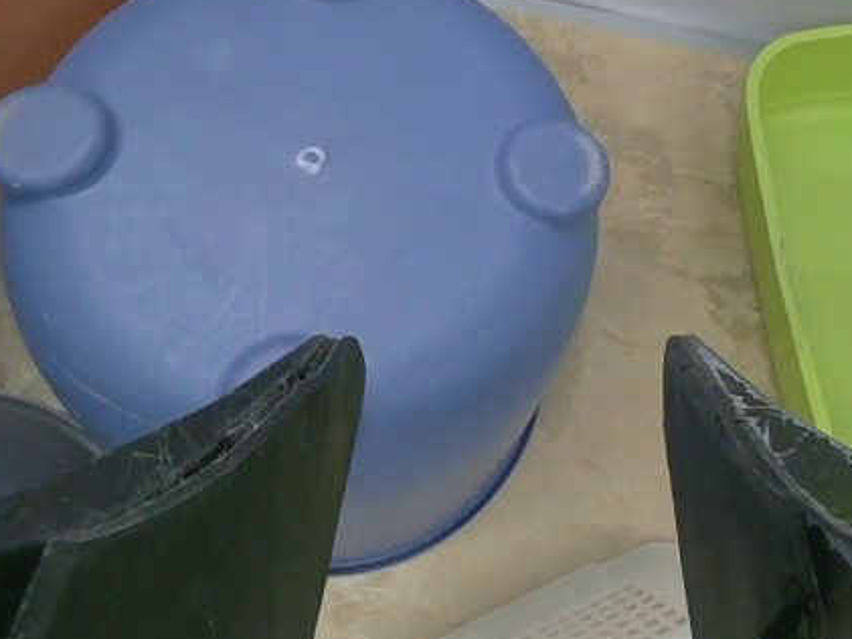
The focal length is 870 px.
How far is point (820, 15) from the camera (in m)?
0.646
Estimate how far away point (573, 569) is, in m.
0.500
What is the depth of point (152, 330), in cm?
25.0
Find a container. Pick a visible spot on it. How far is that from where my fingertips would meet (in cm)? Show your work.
Where the fingertips would meet: at (511, 350), depth: about 14.8 cm
Container: at (294, 164), depth: about 27.6 cm
Ahead = object depth - fingertip depth = 27.6 - 14.8 = 12.8 cm
Right of the fingertips: about -7.5 cm
Down from the fingertips: about -3.8 cm
Total distance = sqrt(ahead^2 + right^2 + down^2) = sqrt(12.8^2 + (-7.5)^2 + (-3.8)^2) = 15.3 cm
